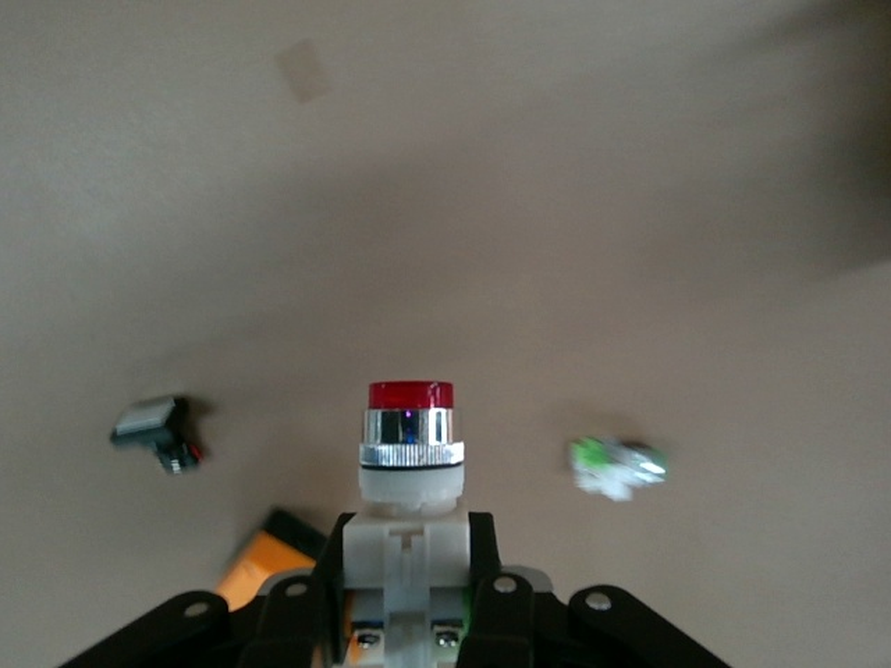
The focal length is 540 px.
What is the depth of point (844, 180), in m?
0.331
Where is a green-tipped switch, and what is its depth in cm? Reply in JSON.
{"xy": [618, 466], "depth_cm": 39.4}
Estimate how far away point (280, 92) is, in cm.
31.9
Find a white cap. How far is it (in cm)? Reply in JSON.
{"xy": [153, 427], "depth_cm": 39.2}
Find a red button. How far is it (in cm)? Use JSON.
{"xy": [409, 461], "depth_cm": 14.0}
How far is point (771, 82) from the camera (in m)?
0.308
